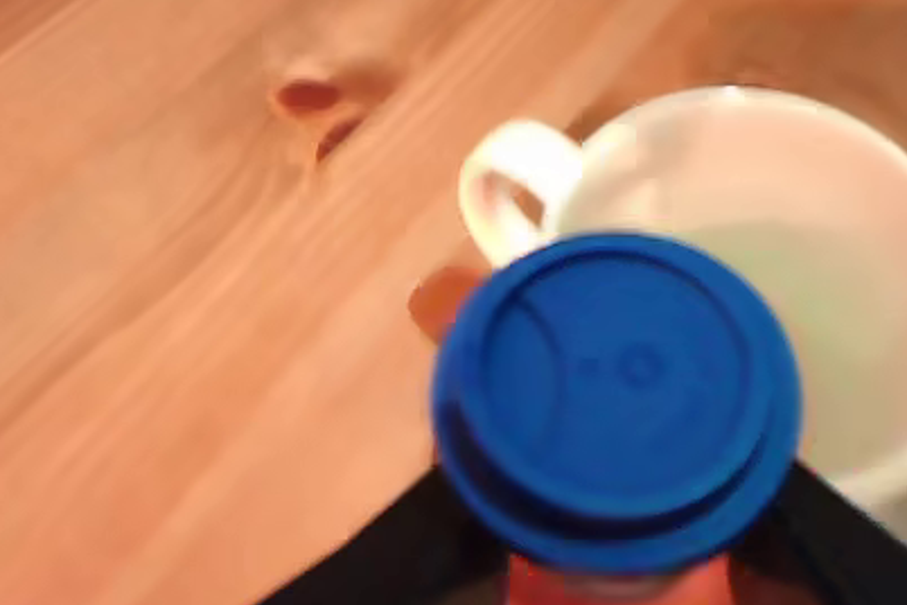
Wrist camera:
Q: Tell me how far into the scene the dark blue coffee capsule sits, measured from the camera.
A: roughly 3.6 inches
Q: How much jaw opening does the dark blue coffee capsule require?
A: roughly 1.4 inches
